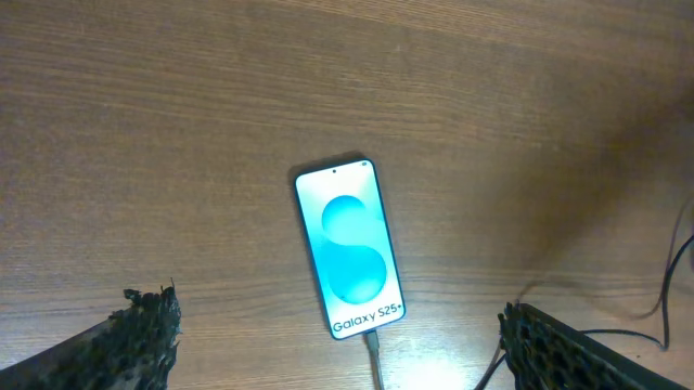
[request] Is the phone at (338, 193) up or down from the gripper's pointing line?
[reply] Down.
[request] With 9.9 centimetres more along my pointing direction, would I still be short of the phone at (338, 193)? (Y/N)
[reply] Y.
